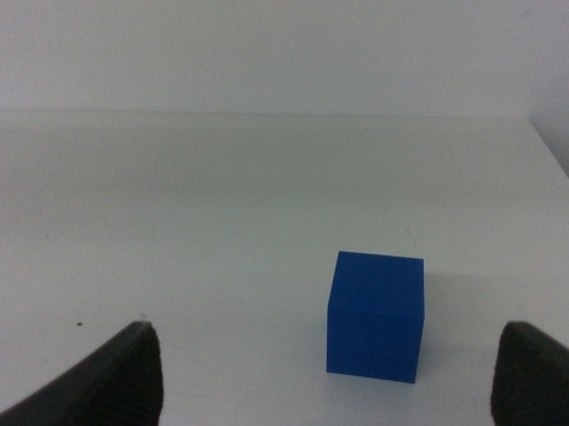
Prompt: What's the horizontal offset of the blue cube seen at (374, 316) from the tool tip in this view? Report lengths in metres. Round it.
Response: right 0.03 metres

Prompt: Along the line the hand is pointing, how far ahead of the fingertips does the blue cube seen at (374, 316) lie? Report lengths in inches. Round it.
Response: 6 inches

